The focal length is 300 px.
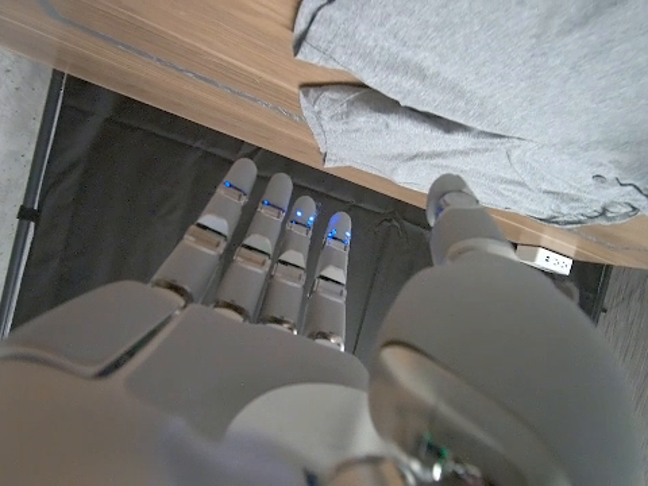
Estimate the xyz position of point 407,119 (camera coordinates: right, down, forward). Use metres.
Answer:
(0.091, -0.127, 0.345)

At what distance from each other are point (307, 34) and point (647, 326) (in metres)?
2.14

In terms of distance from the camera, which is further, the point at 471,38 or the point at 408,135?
the point at 408,135

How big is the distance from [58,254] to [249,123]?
47.8 centimetres

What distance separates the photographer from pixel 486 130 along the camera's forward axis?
33.5cm

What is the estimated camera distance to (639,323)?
1595mm

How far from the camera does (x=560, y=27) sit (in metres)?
0.20

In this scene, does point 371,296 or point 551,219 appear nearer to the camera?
point 551,219

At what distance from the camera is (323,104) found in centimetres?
35.3

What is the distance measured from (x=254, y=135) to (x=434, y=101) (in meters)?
0.41

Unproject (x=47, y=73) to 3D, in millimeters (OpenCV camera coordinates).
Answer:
(-567, -320, 581)

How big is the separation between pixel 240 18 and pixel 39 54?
0.48 meters

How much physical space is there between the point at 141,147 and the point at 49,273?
1.016ft

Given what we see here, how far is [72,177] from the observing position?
594mm

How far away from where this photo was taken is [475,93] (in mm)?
281

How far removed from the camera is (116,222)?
620mm

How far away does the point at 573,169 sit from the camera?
36.8cm

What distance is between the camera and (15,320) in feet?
1.88

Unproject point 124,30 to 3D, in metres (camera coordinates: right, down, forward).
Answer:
(-0.235, -0.231, 0.341)

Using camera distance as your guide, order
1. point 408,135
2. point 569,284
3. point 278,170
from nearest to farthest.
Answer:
point 408,135 < point 278,170 < point 569,284

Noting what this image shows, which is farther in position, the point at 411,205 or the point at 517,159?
the point at 411,205

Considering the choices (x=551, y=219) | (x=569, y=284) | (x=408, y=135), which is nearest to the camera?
(x=408, y=135)

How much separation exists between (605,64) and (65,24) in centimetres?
56.4
